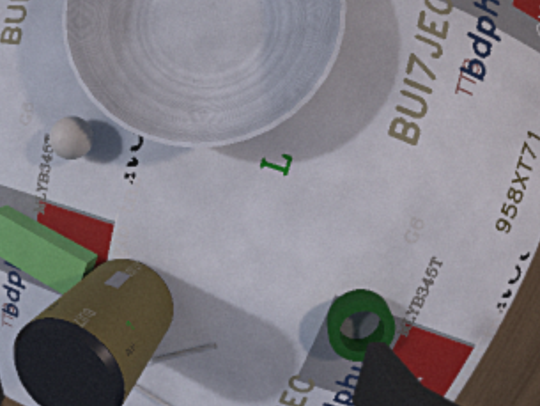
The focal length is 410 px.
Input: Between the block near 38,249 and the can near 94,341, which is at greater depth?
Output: The block
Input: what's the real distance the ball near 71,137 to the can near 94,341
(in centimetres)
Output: 13.6cm
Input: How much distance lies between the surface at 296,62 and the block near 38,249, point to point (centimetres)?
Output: 22.6cm
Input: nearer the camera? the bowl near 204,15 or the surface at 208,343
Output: The bowl near 204,15
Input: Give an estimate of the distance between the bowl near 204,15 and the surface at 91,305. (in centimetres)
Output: 19.7cm
